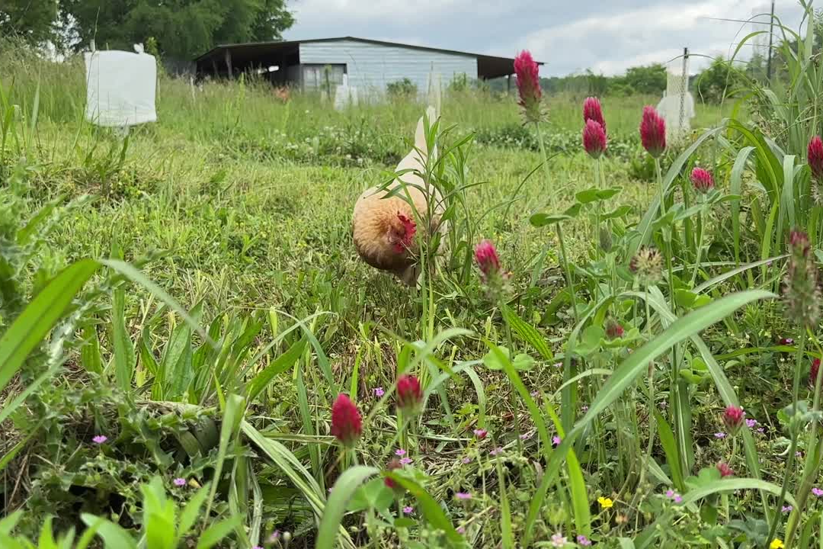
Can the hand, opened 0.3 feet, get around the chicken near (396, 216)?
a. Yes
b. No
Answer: b
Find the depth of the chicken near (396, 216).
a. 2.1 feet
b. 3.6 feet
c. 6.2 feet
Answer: c
